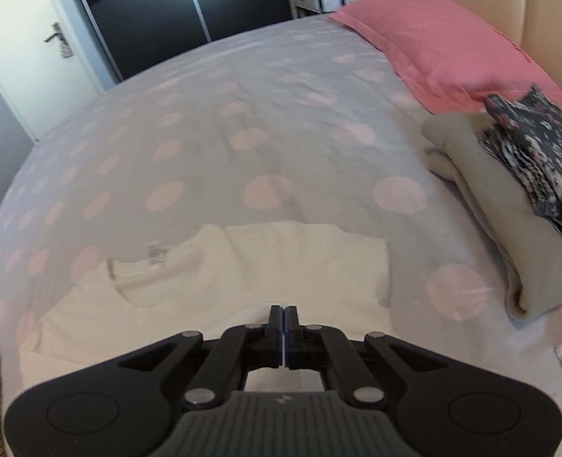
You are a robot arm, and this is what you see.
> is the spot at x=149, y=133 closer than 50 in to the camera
Yes
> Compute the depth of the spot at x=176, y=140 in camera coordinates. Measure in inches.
22.7 in
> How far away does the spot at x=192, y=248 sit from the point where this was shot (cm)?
37.0 cm
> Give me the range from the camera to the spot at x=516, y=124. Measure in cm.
24.9 cm
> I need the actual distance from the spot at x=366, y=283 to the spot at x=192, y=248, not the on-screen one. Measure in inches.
8.9 in
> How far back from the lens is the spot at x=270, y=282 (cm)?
31.7 cm
